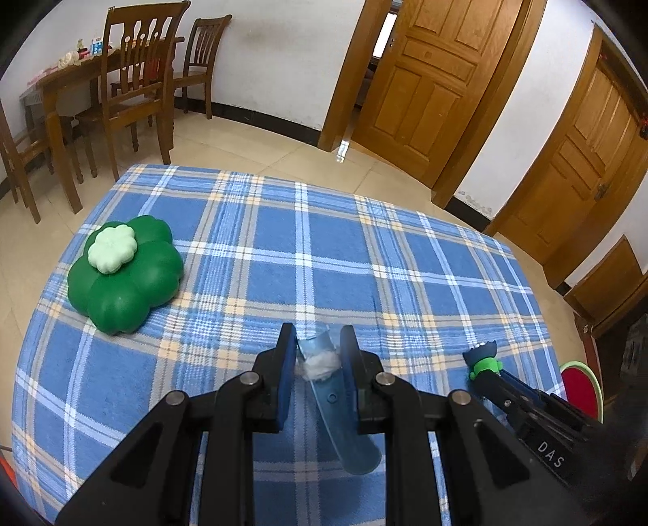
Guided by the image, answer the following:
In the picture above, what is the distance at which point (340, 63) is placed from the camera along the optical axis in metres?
1.149

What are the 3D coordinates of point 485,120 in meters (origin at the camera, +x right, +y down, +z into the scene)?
(0.972, -0.871, 1.044)

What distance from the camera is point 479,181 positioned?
1.308 m

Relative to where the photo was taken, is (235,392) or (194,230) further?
(194,230)

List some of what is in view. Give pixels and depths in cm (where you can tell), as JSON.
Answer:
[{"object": "green clover-shaped bin", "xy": [124, 273], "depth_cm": 11.9}, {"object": "dining table", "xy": [71, 75]}, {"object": "blue plaid cloth", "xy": [324, 251], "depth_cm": 21.0}, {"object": "translucent blue dustpan", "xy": [344, 413]}]

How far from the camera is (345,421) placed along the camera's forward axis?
0.326 feet

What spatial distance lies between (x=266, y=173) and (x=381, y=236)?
1.194 metres

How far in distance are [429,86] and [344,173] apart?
921 millimetres

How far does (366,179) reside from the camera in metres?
1.488

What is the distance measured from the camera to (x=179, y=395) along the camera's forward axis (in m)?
0.062

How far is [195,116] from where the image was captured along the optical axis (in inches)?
64.77

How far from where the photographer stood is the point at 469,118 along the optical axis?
3.949 feet

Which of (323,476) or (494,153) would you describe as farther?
(494,153)

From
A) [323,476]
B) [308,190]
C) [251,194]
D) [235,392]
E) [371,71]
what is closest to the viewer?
[235,392]

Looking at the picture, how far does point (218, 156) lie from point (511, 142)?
178.6cm

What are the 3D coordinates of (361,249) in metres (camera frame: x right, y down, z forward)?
(0.037, -0.016, 0.223)

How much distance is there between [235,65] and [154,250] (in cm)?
197.1

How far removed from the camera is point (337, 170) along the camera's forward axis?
1480 millimetres
